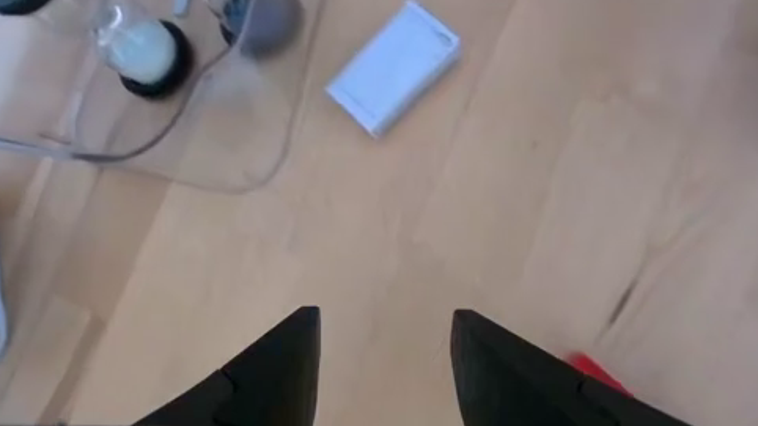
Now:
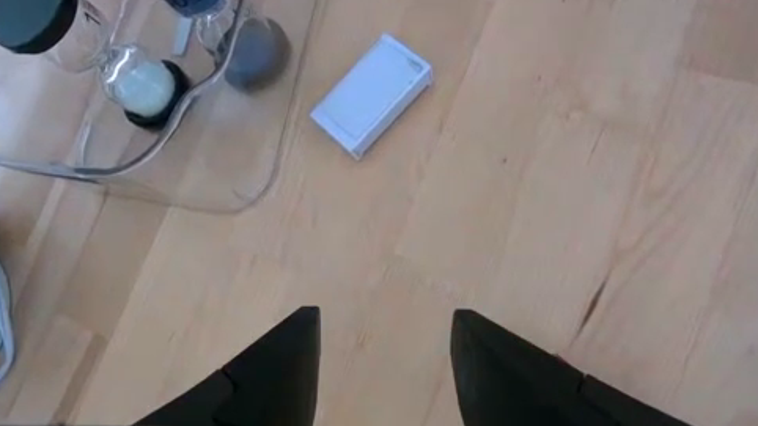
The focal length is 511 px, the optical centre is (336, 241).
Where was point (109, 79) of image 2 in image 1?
[102, 41]
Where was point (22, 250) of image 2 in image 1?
[12, 224]
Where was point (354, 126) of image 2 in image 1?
[374, 104]
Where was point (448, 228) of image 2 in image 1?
[473, 217]
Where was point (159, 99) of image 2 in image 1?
[159, 66]
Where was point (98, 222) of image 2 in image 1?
[93, 197]
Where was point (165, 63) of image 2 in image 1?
[165, 24]
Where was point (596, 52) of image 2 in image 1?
[639, 30]
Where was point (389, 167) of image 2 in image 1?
[410, 148]
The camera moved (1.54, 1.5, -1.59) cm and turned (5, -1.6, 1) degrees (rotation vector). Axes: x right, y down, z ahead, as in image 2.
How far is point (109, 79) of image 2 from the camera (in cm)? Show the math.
In image 1: (102, 41)
Lens distortion: small
With the camera's turn undone = (102, 41) rotated by (-5, 1.6, -1) degrees = (123, 97)
Disparity in y = 97 - 79 = 18 px
Pixels from centre = 97 - 241 = -144 px
Depth = (focal length * move down - pixels from centre * move ahead) / disparity = (511 * 1.5 - (-144) * (-1.59)) / 18 = (766.5 - 228.96) / 18 = 537.54 / 18 = 29.9 cm
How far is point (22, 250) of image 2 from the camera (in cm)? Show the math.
In image 1: (12, 224)
Lens distortion: small
With the camera's turn undone = (12, 224) rotated by (-5, 1.6, -1) degrees = (31, 274)
Disparity in y = 274 - 250 = 24 px
Pixels from centre = 274 - 241 = 33 px
Depth = (focal length * move down - pixels from centre * move ahead) / disparity = (511 * 1.5 - 33 * (-1.59)) / 24 = (766.5 - (-52.47)) / 24 = 818.97 / 24 = 34.1 cm
